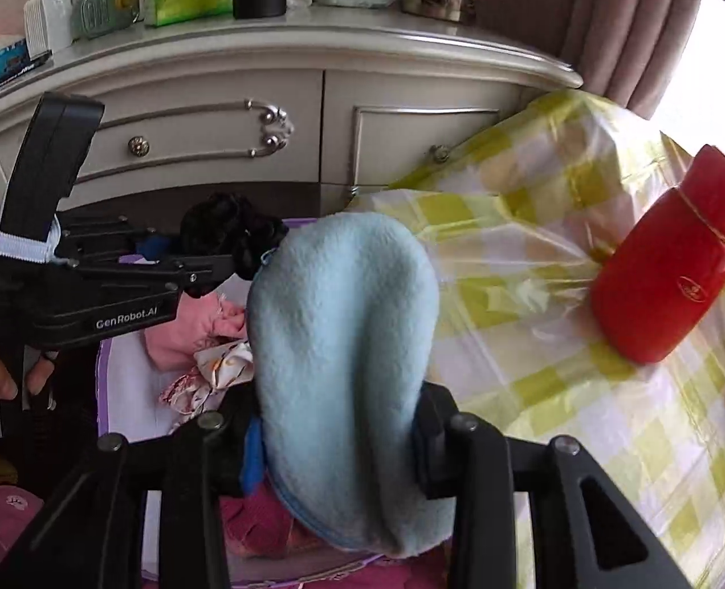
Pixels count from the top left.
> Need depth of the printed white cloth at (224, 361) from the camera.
The estimated depth of the printed white cloth at (224, 361) from the camera is 12.0 inches.
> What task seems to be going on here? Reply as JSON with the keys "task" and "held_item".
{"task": "sorting or moving soft cloth items at a storage bin", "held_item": "light blue fuzzy cloth item"}
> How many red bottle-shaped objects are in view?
Just one
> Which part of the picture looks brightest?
The top right corner, beside the curtain
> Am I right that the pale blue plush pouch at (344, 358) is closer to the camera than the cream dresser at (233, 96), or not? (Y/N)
Y
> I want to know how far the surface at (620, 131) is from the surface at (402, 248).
distance from the surface at (620, 131) to the surface at (402, 248) is roughly 19.3 inches
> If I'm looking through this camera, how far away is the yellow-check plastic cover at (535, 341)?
From the viewpoint of this photo, the yellow-check plastic cover at (535, 341) is 11.9 inches away.
